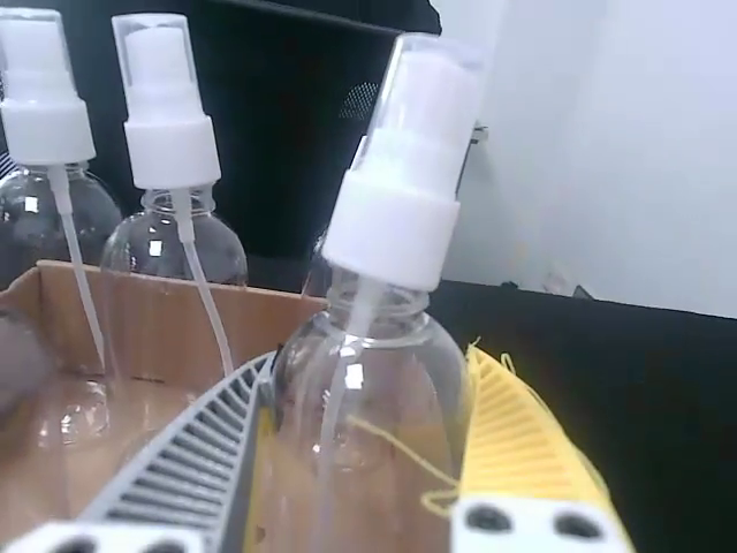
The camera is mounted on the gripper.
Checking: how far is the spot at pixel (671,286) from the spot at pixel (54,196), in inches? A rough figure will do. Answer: About 42 inches
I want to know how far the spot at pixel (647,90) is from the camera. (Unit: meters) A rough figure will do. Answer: About 1.06 meters
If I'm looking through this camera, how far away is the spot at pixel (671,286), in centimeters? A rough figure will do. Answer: About 101 centimeters
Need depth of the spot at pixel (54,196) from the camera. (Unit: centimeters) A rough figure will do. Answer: About 19 centimeters
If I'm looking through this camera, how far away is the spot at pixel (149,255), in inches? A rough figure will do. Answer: About 7 inches
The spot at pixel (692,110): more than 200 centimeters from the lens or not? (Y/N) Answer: N
